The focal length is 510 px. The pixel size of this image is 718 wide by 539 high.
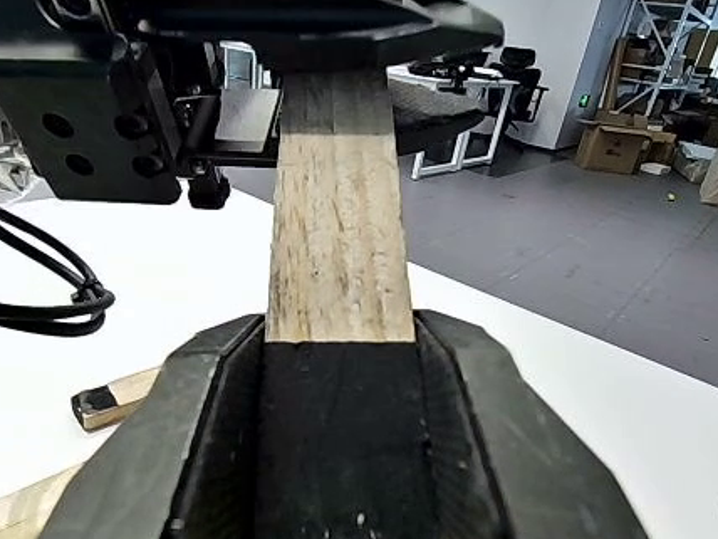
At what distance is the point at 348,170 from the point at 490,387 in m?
0.065

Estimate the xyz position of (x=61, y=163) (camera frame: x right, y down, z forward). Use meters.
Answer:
(-0.080, -0.028, 0.137)

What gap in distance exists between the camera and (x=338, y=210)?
0.112 m

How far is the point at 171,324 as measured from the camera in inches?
15.25

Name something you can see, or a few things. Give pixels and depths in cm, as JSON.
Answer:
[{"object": "bar", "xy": [336, 214], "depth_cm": 11.2}]

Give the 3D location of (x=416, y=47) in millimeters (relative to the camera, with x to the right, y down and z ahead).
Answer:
(14, -54, 127)

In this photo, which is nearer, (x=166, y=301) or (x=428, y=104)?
(x=428, y=104)

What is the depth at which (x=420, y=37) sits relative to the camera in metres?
0.125

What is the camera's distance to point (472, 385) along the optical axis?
0.070 metres

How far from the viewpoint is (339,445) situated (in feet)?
0.267

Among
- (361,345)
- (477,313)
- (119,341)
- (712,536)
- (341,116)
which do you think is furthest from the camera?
(477,313)

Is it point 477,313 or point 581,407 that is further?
point 477,313

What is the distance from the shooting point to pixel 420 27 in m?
0.124

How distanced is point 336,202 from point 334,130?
0.021 m

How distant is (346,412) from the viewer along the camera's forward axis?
0.278ft

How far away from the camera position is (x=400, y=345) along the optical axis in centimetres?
9.3

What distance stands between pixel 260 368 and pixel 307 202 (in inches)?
1.61
